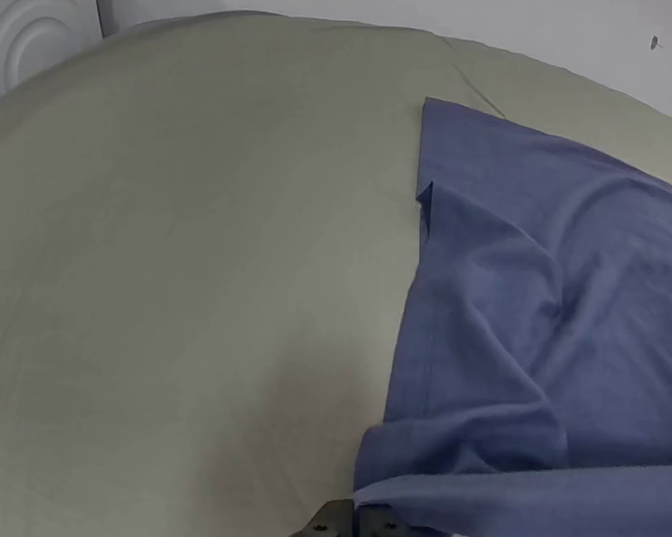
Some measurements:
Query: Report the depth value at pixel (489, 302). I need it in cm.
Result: 21.8 centimeters
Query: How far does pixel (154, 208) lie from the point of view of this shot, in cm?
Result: 28.3 centimeters
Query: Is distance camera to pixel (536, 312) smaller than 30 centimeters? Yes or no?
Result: Yes
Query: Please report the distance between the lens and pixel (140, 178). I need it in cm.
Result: 31.2 centimeters
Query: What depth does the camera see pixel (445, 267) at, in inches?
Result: 9.6 inches
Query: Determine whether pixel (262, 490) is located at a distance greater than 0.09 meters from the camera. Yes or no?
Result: Yes
